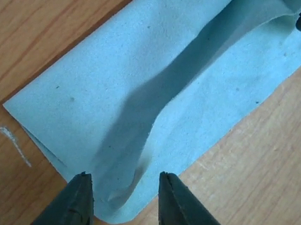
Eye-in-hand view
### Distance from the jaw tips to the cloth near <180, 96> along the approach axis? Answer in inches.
about 1.1 in

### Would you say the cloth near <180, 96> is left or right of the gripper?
right

